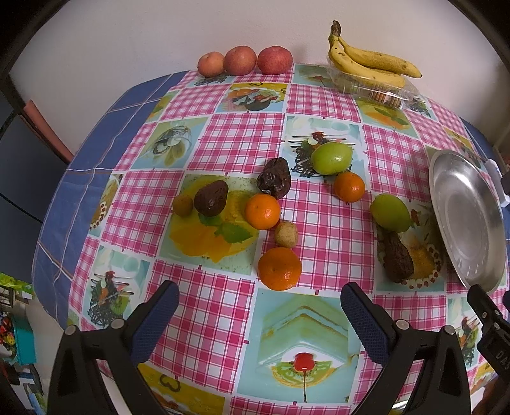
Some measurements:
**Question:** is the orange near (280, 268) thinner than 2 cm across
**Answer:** no

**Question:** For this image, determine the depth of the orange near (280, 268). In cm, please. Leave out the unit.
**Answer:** 16.5

